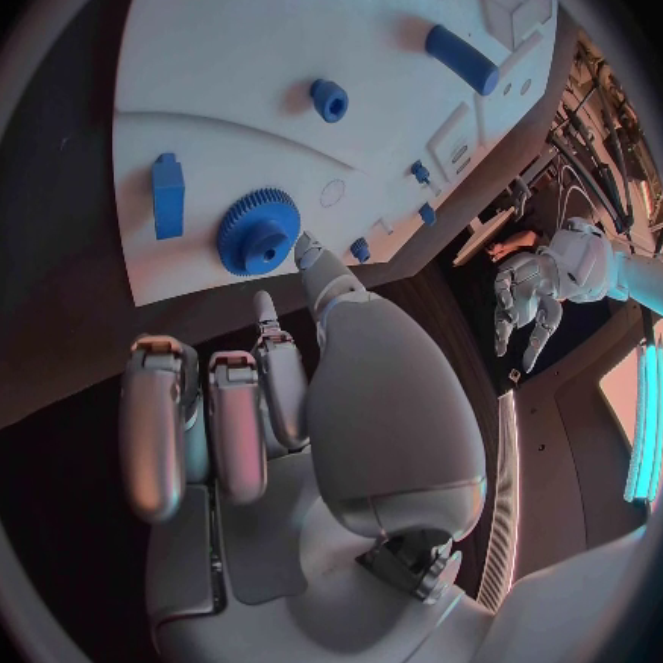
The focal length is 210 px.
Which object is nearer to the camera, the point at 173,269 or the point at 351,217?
the point at 173,269

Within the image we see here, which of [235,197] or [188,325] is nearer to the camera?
[235,197]

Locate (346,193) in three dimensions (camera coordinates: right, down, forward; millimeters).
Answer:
(14, -93, 157)

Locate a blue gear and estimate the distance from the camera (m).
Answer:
(258, 228), 0.112 m

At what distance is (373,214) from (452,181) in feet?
0.464

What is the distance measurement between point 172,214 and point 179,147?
1.13 inches

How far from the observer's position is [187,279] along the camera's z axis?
0.127 m

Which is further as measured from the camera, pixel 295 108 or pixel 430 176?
pixel 430 176

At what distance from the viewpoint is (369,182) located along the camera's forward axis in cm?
16.1

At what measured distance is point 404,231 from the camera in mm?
304

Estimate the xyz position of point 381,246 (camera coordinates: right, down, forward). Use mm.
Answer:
(79, -106, 303)

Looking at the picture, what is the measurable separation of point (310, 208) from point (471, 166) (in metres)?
0.264

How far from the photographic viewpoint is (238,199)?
10.5cm

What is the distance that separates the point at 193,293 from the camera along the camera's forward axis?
14.3 cm

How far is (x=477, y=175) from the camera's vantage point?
10.56 inches

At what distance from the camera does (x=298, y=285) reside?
258 mm

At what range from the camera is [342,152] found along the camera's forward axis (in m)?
0.109

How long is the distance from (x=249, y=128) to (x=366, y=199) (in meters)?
0.130
